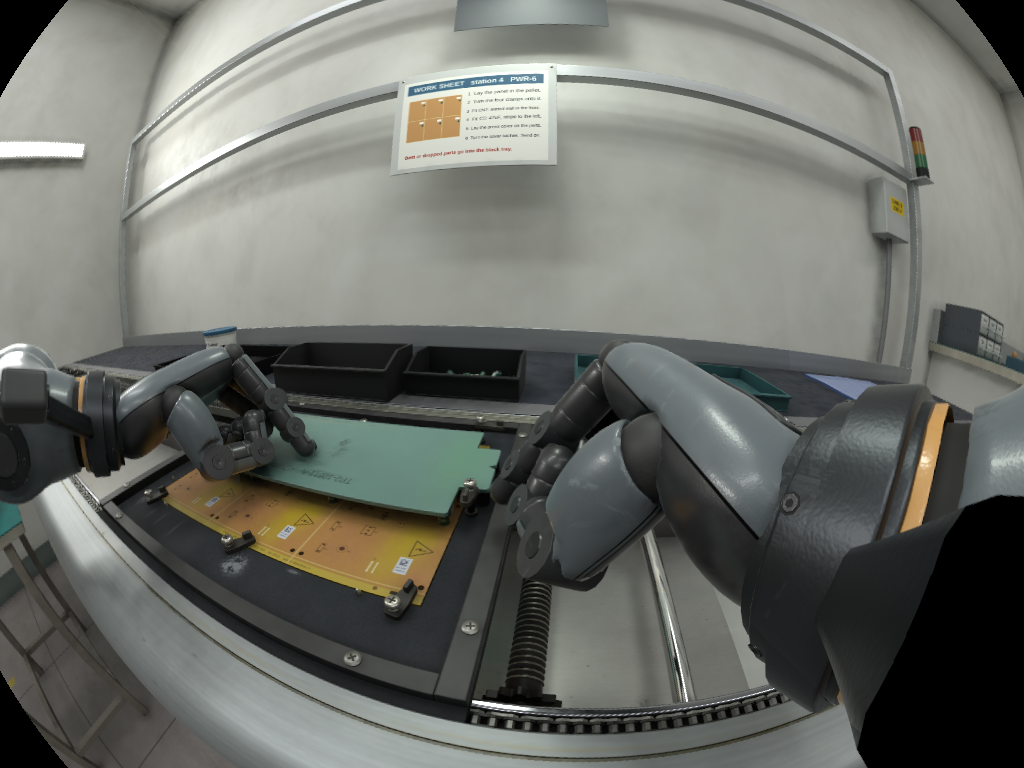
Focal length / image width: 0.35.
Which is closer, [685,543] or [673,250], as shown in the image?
[685,543]

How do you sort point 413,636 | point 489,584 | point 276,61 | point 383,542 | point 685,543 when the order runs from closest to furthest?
point 685,543 < point 413,636 < point 489,584 < point 383,542 < point 276,61

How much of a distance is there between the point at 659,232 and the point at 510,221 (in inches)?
12.43

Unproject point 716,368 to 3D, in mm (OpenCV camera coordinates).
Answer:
(322, -24, 493)

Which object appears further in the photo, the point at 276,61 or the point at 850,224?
the point at 276,61

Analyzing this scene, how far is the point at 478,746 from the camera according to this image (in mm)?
69

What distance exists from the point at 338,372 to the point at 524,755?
0.381 metres

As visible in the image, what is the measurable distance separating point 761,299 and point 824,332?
228 millimetres

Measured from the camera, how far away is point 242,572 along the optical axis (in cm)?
12.8

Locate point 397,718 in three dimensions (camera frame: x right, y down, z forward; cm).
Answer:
(-3.8, 11.1, 7.5)

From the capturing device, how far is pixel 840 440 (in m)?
0.037

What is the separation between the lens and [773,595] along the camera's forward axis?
3.8cm

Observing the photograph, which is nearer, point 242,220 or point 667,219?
point 667,219

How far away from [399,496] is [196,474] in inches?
7.59

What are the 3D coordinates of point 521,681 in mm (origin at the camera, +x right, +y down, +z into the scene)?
(4, 136, 122)

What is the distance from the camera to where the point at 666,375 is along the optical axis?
3.55 inches

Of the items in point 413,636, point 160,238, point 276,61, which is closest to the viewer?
point 413,636

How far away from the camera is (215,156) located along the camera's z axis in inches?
24.29

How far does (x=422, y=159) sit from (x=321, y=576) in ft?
2.288

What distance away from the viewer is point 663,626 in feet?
0.504

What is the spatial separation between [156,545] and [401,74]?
3.242 feet

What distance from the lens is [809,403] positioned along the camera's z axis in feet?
1.259

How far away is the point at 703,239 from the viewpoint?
64.0cm
